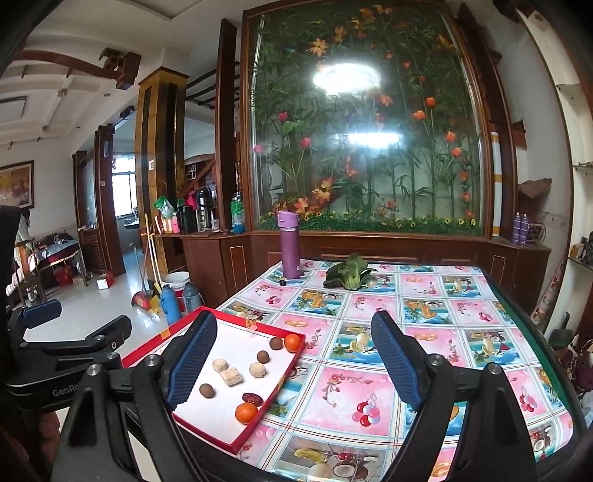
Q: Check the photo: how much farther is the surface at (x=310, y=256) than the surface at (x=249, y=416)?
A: 1.37 m
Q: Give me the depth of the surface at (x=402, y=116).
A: 1.23 m
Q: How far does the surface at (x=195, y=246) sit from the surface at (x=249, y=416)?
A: 1.71 m
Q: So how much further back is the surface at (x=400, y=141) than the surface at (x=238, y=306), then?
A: 0.73 m
